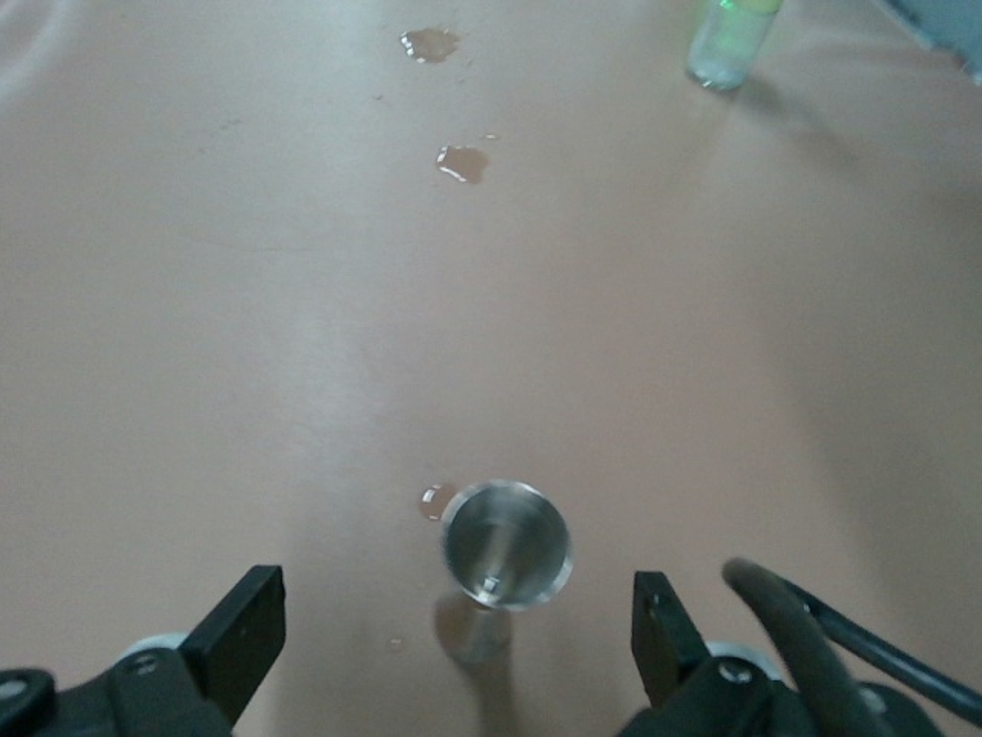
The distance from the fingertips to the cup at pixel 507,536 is 7cm.
